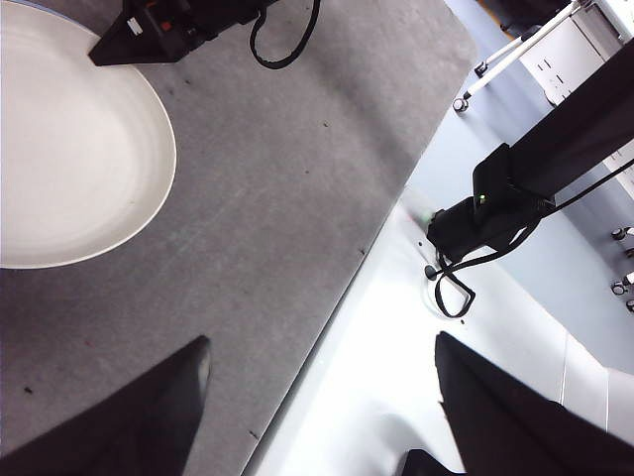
How far away from the viewer does the white plate at pixel column 69, row 149 sit in centimetres? -> 34.2 cm
Tell me the distance from the viewpoint to the spot at column 222, row 441. (in centimetres) -> 33.4 cm
Is the spot at column 300, row 338 further away from the camera than the spot at column 450, row 378? -> yes
Range to the spot at column 263, row 299 in centimetres? -> 39.9 cm
Give the 3D distance separating the white plate at pixel column 69, row 149 and the spot at column 138, row 34. (in centimetres) -> 10.0 cm
